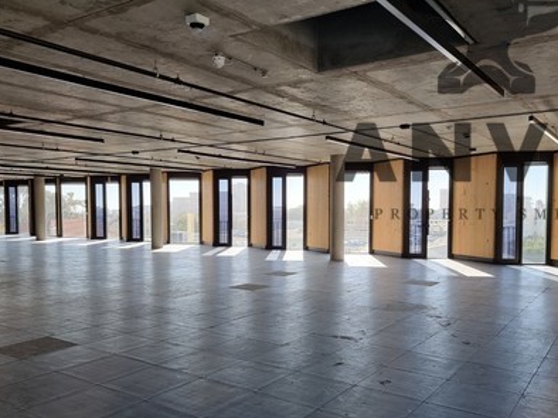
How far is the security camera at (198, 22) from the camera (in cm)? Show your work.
Edge pixels: (185, 21), (210, 21)
Real span ≈ 19.6 cm
Span in pixels = 210 - 185 = 25 px
Focal length ≈ 490 px
Depth = focal length · real span / span in pixels = 490 · 19.6 / 25 = 384.2 cm
